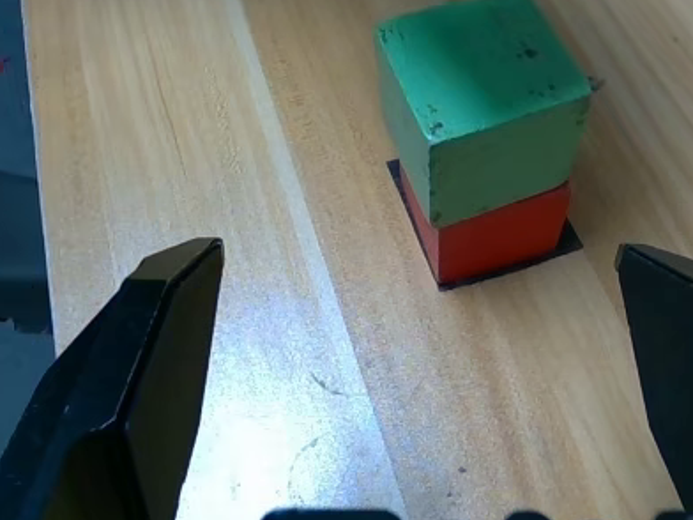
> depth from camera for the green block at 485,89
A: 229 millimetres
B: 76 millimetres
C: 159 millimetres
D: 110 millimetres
C
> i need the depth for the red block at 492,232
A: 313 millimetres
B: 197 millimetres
B
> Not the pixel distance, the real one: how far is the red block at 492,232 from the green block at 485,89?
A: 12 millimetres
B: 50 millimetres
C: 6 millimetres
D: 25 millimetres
B
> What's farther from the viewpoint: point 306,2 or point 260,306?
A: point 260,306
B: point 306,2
B
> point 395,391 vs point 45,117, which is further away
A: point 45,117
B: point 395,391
A
